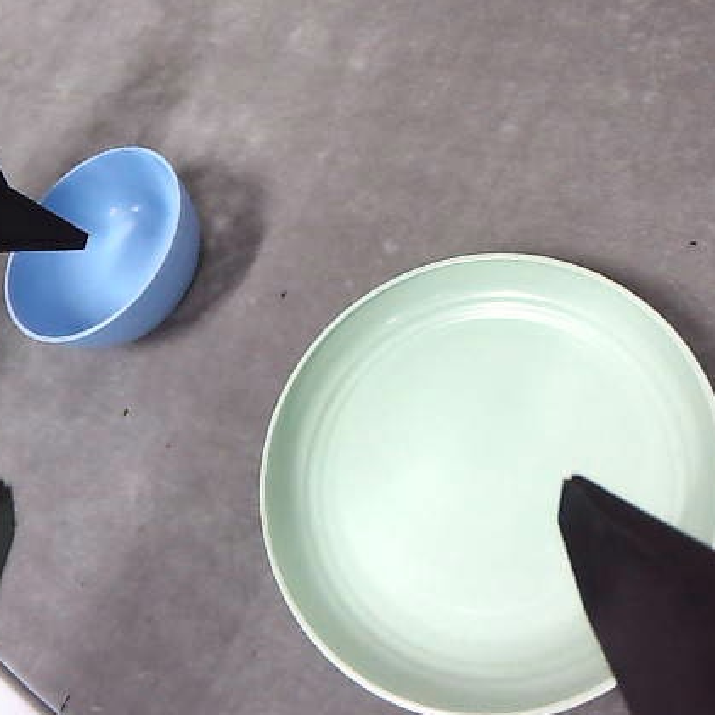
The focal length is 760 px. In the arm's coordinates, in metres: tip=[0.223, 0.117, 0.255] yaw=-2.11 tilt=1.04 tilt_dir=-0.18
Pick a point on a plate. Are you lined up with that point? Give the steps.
Plate: pixel (496, 474)
Where the gripper would land if it went straight down: (584, 679)
Gap right in the image: about -0.023 m
Gap up in the image: about 0.085 m
Image right, in the arm's axes = (cos(yaw), sin(yaw)) = (cos(-2.11), sin(-2.11)) = (-0.513, -0.858)
Image up, in the arm's axes = (-sin(yaw), cos(yaw)) = (0.858, -0.513)
Move = gap right * image right + gap up * image up = -0.023 * (-0.513, -0.858) + 0.085 * (0.858, -0.513) = (0.085, -0.024) m
New position = tip + move = (0.223, 0.117) + (0.085, -0.024) = (0.308, 0.093) m
Length of the move = sqrt(0.085^2 + (-0.024)^2) = 0.088 m
Lined up (within 0.02 m)? 0.088 >= 0.02, so no
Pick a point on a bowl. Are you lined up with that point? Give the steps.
Bowl: pixel (129, 245)
Where the gripper would land if it went straight down: (584, 679)
Gap right in the image: about -0.240 m
Gap up in the image: about 0.280 m
Image right, in the arm's axes = (cos(yaw), sin(yaw)) = (cos(-2.11), sin(-2.11)) = (-0.513, -0.858)
Image up, in the arm's axes = (-sin(yaw), cos(yaw)) = (0.858, -0.513)
Move = gap right * image right + gap up * image up = -0.240 * (-0.513, -0.858) + 0.280 * (0.858, -0.513) = (0.363, 0.062) m
New position = tip + move = (0.223, 0.117) + (0.363, 0.062) = (0.586, 0.179) m
Length of the move = sqrt(0.363^2 + 0.062^2) = 0.368 m
Lined up (within 0.02 m)? 0.368 >= 0.02, so no
